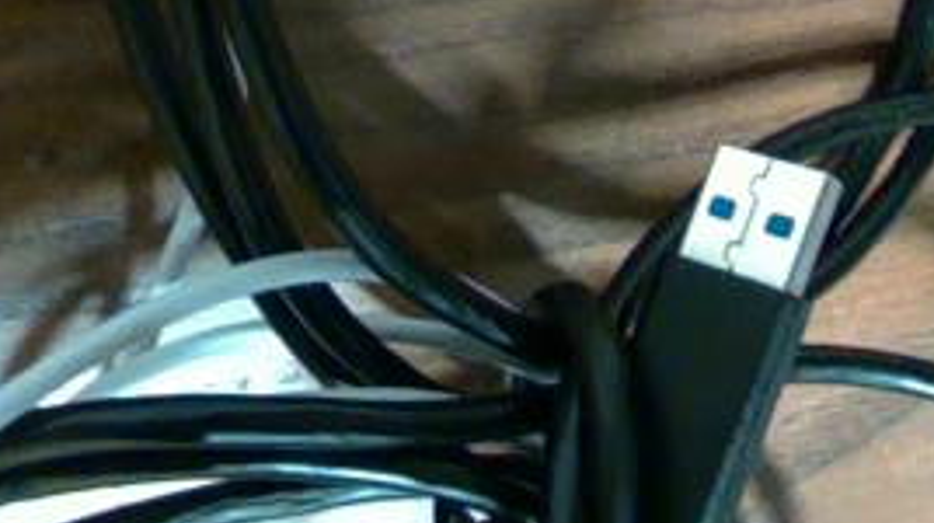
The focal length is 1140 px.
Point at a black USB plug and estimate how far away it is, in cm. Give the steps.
Location: (726, 308)
Opposite edges: (638, 324), (786, 376)
Apparent span = √((786 − 638)² + (376 − 324)²) = 157 px
True span ≈ 1.5 cm
Depth = focal length × true span ÷ apparent span = 1140 × 1.5 ÷ 157 = 10.9 cm
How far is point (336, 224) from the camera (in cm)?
12.3
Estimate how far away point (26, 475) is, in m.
0.12
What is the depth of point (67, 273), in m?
0.13
